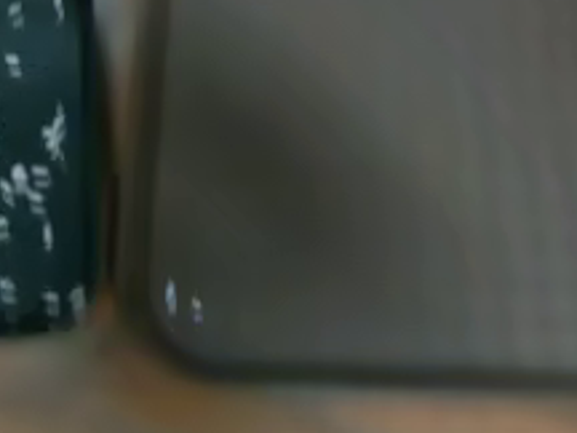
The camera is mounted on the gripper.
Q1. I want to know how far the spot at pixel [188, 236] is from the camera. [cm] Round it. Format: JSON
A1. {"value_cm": 36}

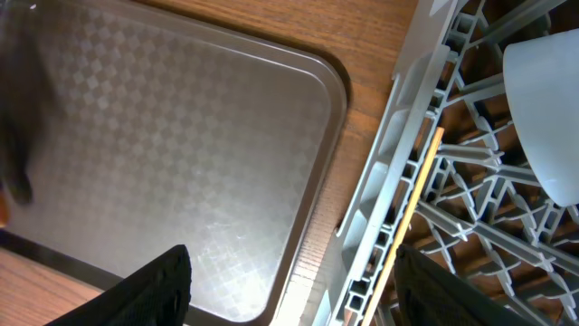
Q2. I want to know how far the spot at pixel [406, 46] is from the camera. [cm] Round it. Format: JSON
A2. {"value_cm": 26}

